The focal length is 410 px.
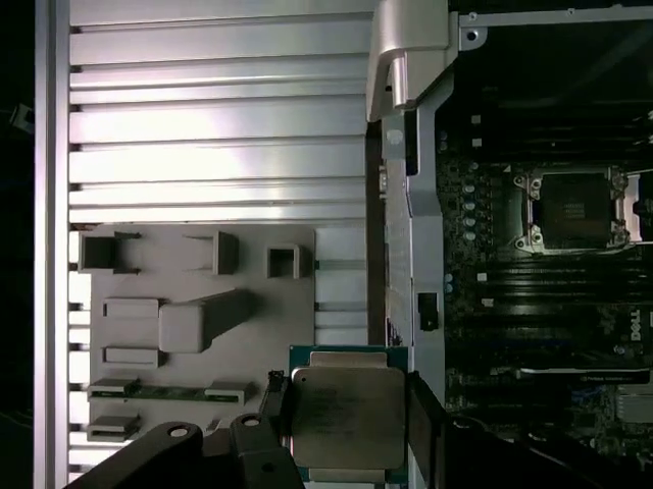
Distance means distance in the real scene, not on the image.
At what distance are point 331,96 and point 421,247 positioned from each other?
231mm

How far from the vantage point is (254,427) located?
4.24 inches

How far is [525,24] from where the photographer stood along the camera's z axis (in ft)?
0.687

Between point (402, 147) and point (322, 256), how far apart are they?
173mm

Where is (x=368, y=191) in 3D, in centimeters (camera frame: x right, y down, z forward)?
(4.0, -5.5, 36.1)

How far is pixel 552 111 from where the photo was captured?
0.351 meters

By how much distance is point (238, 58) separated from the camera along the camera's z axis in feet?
1.282

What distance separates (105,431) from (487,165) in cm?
42.0

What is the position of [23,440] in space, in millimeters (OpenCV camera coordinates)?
(-950, 597, 1265)

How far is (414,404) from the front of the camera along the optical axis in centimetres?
13.7

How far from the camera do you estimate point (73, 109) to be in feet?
1.318

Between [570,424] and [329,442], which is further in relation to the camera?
[570,424]

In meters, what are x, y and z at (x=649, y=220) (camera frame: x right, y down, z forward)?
(0.282, -0.028, 0.347)

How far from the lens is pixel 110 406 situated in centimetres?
38.4

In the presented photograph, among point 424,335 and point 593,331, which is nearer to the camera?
point 424,335

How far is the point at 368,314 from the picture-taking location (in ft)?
1.187

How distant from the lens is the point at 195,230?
383 mm

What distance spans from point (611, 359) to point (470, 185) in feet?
0.557

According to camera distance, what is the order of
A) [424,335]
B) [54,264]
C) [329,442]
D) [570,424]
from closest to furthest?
[329,442], [424,335], [570,424], [54,264]

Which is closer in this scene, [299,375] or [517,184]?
[299,375]

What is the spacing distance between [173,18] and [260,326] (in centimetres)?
31.4

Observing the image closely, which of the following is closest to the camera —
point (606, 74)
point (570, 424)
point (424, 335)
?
point (424, 335)

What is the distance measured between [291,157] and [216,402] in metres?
0.233
